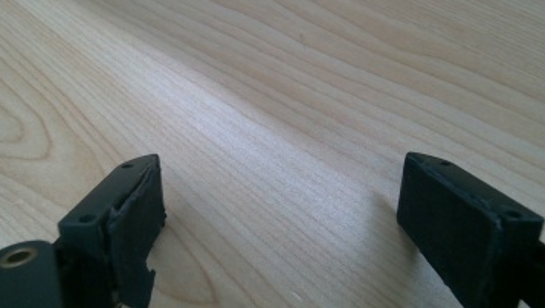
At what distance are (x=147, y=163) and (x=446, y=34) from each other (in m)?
0.14

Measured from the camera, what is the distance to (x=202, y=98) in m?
0.13

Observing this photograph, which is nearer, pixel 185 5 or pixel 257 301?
pixel 257 301

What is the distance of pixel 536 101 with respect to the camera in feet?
0.43

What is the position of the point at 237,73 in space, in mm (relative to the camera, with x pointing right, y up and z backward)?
(-14, 32, -133)

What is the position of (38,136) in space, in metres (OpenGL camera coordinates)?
(-0.085, 0.006, -0.116)

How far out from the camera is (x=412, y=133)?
0.403ft

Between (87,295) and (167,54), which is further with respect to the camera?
(167,54)

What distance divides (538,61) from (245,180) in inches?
5.19

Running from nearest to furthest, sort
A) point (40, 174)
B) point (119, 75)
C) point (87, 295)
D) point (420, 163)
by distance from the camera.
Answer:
point (87, 295)
point (420, 163)
point (40, 174)
point (119, 75)

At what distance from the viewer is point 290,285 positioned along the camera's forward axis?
3.80 inches

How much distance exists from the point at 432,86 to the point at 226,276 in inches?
4.16

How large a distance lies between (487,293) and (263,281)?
0.06m

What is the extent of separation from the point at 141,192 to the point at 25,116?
0.08 metres

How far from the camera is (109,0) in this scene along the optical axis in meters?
0.15

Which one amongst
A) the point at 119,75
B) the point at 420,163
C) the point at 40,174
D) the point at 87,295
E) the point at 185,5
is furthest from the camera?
the point at 185,5

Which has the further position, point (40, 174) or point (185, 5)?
point (185, 5)

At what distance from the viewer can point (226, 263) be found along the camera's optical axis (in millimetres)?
99

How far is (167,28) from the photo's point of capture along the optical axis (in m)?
0.14

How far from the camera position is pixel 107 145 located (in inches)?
4.54

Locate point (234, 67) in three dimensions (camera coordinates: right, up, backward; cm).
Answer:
(-1.6, 3.5, -13.5)

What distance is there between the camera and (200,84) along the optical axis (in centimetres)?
13.0
